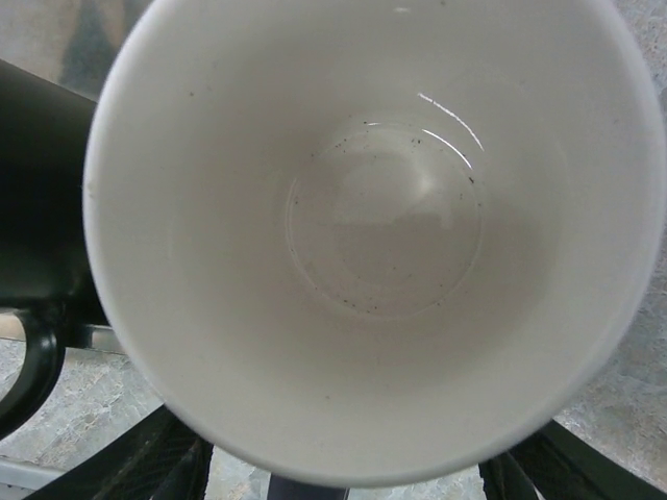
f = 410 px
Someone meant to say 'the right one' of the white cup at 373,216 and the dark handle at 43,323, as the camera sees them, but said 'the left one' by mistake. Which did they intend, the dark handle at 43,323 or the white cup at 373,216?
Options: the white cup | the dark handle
the white cup
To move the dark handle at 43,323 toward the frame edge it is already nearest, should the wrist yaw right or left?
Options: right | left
right
